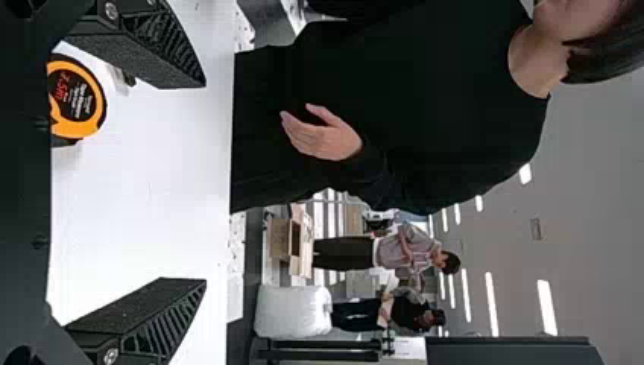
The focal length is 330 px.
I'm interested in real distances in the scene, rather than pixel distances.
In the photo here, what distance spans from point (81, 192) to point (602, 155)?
11.122ft

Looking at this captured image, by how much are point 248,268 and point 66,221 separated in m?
2.178

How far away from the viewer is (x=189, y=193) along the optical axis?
0.519 m

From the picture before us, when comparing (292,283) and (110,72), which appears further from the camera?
(292,283)

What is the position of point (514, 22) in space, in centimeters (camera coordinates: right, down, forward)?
(37.1, -31.5, 64.8)

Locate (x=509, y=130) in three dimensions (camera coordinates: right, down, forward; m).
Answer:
(0.366, -0.102, 0.658)

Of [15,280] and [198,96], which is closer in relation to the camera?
[15,280]

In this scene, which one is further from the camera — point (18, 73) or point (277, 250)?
point (277, 250)

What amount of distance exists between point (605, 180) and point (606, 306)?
1.040 meters

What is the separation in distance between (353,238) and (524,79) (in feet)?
10.114

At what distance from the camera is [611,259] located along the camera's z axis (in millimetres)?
2595

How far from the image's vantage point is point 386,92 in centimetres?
68.6

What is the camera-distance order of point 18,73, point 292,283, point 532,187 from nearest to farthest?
point 18,73
point 292,283
point 532,187

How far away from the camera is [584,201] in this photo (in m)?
2.918

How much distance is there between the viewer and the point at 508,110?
0.653 m

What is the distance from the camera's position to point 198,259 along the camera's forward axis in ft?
1.733

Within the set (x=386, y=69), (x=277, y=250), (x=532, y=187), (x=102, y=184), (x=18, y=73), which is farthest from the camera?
(x=532, y=187)

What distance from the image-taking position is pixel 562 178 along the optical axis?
327.8 cm

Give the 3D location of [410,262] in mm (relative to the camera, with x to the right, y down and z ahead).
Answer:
(849, 825, 3346)

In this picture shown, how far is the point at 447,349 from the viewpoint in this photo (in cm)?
153.8

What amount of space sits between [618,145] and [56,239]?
10.682 ft

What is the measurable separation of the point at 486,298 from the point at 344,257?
4.292m

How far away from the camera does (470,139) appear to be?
672mm
